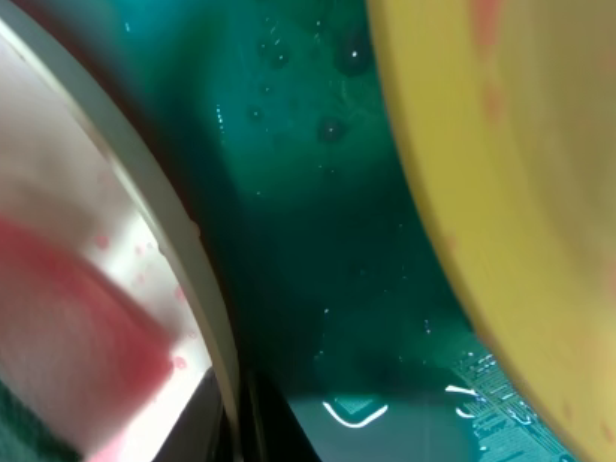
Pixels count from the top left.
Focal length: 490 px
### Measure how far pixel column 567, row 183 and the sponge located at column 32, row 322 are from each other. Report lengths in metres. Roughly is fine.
Roughly 0.09 m in a straight line.

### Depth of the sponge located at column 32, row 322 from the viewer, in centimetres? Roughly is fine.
Its depth is about 8 cm.

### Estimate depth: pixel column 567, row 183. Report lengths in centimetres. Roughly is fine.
Looks like 7 cm.

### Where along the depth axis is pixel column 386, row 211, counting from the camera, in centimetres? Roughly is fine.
Around 8 cm.

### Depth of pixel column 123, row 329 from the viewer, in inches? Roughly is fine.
Its depth is about 4 in.

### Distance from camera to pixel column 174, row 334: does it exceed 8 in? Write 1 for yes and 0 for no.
0

